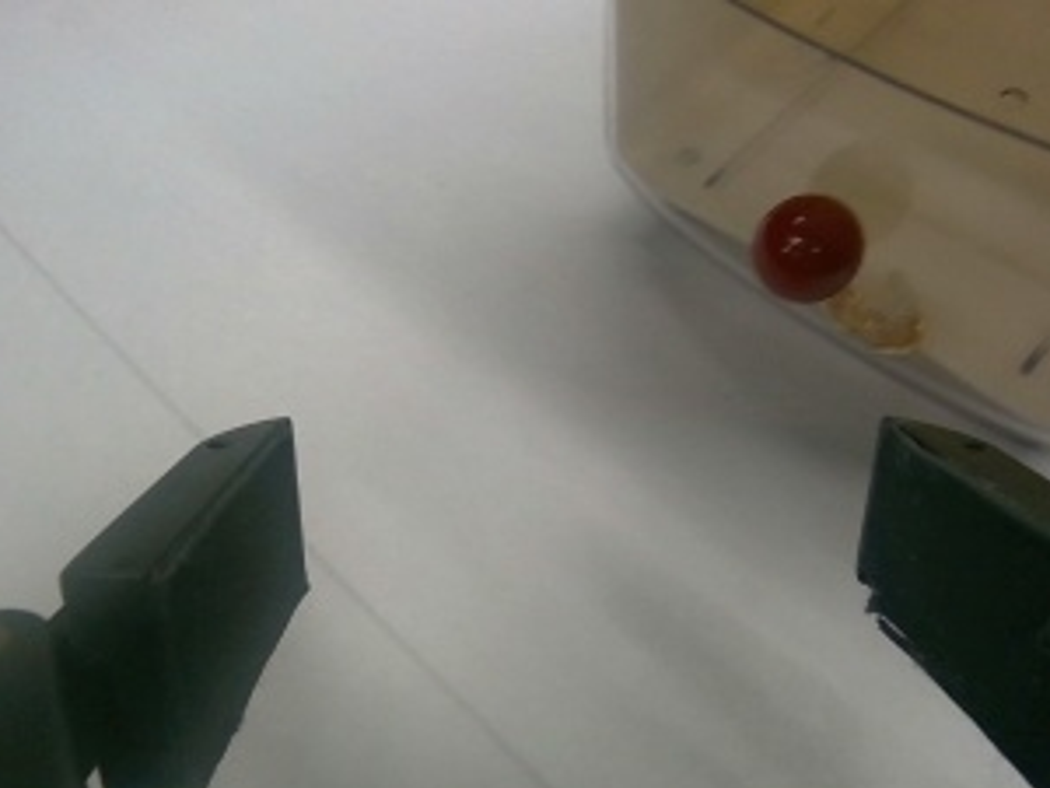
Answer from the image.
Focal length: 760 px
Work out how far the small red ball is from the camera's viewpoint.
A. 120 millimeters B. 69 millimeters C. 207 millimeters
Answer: A
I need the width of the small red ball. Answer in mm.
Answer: 17 millimeters.
